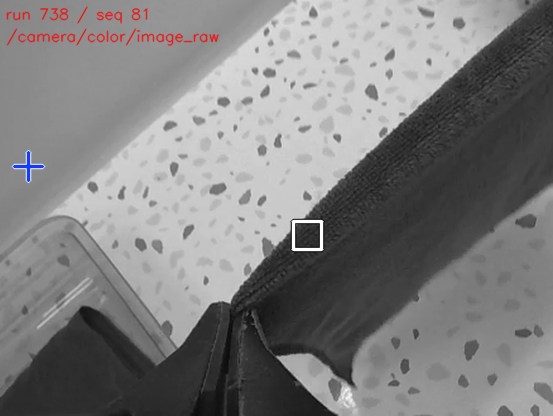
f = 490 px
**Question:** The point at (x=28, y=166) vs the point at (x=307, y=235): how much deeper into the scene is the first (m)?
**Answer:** 0.478

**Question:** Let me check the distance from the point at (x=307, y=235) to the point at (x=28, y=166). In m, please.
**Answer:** 0.580

